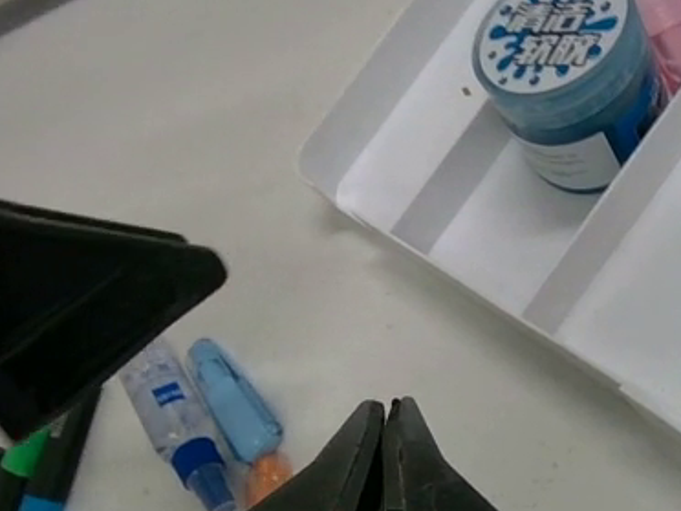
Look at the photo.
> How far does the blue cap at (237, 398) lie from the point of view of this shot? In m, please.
0.37m
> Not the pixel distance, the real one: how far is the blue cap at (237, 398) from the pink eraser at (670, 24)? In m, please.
0.27m
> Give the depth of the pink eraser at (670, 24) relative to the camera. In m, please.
0.31m
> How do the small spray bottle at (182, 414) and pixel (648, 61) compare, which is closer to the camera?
Pixel (648, 61)
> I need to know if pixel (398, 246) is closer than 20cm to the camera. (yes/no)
No
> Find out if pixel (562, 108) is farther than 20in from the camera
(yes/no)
No
